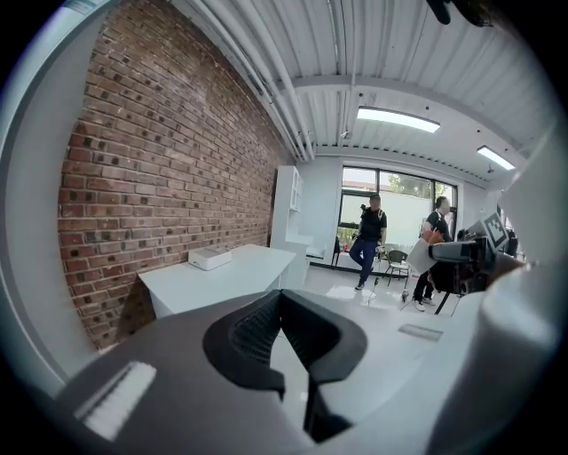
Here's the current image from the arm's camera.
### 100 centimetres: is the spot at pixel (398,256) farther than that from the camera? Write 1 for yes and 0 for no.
1

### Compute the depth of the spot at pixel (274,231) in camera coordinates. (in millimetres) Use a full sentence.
The distance between the lens and the spot at pixel (274,231) is 2088 millimetres.

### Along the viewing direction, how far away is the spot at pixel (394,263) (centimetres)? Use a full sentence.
The spot at pixel (394,263) sits 244.1 centimetres from the camera.

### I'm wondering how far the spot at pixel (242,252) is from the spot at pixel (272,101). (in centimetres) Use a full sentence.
From the spot at pixel (272,101) to the spot at pixel (242,252) it is 181.7 centimetres.

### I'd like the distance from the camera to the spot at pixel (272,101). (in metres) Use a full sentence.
Seen from the camera, the spot at pixel (272,101) lies at a depth of 1.300 metres.

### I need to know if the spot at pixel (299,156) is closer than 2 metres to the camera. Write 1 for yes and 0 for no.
0

